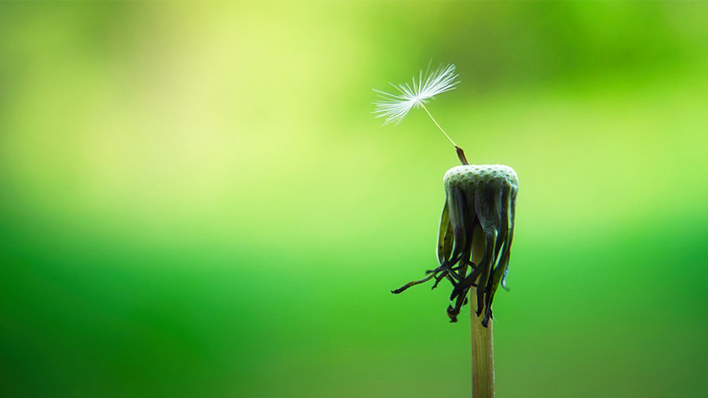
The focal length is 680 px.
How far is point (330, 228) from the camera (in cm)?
8.6
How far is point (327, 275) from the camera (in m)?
0.085
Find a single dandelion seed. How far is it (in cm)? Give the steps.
Location: (417, 98)
Opposite edges: (372, 112), (458, 82)
Apparent size = √((458 - 372)² + (112 - 82)²) = 91 px
Actual size ≈ 1.1 cm
Distance from the camera = focal length × actual size / apparent size = 680 × 1.1 / 91 = 8.2 cm
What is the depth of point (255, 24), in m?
0.088
